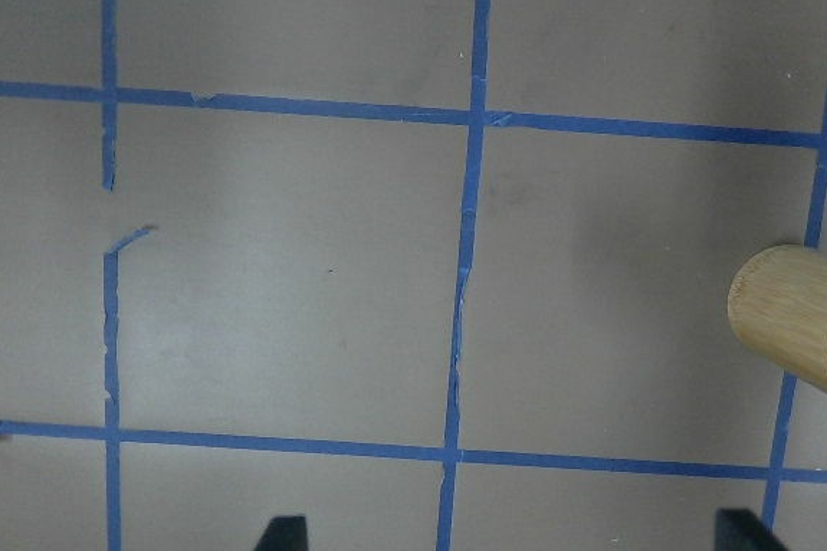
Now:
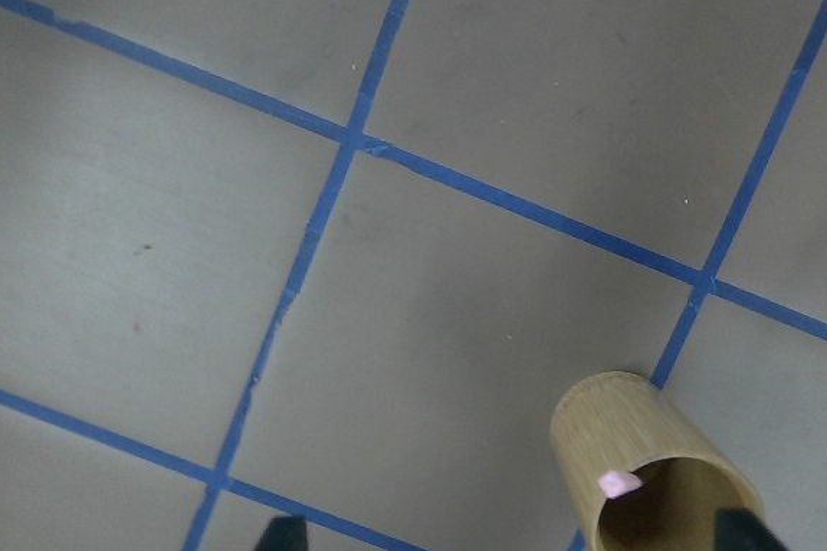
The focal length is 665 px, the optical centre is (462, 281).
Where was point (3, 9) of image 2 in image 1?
[149, 106]
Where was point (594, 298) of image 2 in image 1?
[733, 188]
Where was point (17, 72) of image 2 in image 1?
[178, 157]
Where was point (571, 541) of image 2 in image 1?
[777, 413]
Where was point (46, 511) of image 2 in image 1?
[310, 530]
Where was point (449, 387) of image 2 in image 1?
[627, 309]
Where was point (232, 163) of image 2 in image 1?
[382, 174]
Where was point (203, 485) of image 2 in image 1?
[439, 464]
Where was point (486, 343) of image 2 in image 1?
[649, 259]
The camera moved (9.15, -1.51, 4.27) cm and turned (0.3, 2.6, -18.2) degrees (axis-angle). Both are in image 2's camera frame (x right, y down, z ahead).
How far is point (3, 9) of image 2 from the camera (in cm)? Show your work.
Same point in image 1: (149, 106)
Lens distortion: small
Corrected for the turn = (149, 106) rotated by (-0.3, -2.6, 18.2) degrees = (184, 11)
Shift in x = 184 - 3 = 181 px
Pixels from centre = 184 - 462 = -278 px
Depth = (focal length * move right - pixels from centre * move ahead) / shift = (665 * 9.15 - (-278) * 4.27) / 181 = (6084.75 - (-1187.06)) / 181 = 7271.81 / 181 = 40.2 cm
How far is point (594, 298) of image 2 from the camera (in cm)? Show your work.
Same point in image 1: (733, 188)
Lens distortion: small
Corrected for the turn = (733, 188) rotated by (-0.3, -2.6, 18.2) degrees = (713, 276)
Shift in x = 713 - 594 = 119 px
Pixels from centre = 713 - 462 = 251 px
Depth = (focal length * move right - pixels from centre * move ahead) / shift = (665 * 9.15 - 251 * 4.27) / 119 = (6084.75 - 1071.77) / 119 = 5012.98 / 119 = 42.1 cm
